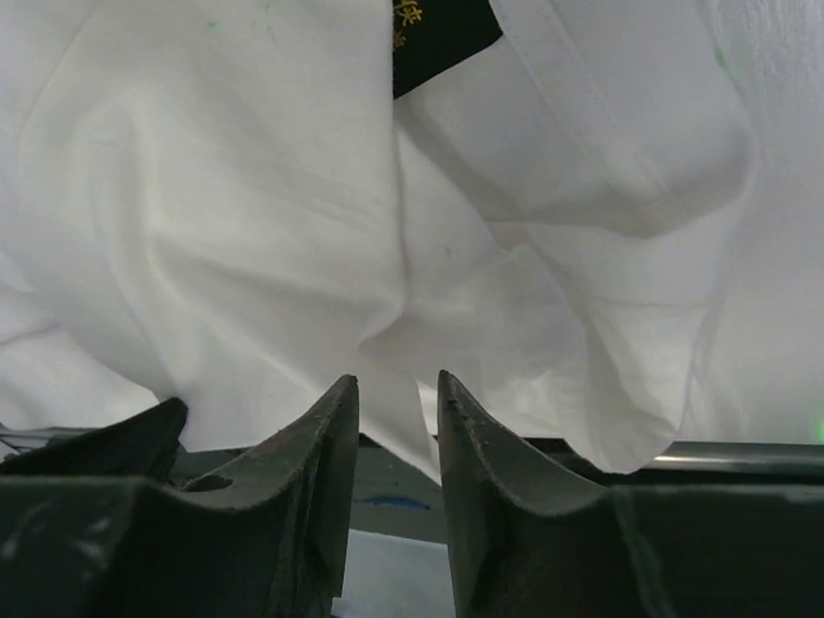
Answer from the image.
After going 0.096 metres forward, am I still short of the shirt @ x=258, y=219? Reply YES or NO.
NO

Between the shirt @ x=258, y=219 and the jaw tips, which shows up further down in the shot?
The jaw tips

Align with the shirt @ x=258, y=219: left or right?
Left

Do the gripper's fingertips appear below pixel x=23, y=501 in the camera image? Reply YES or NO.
NO

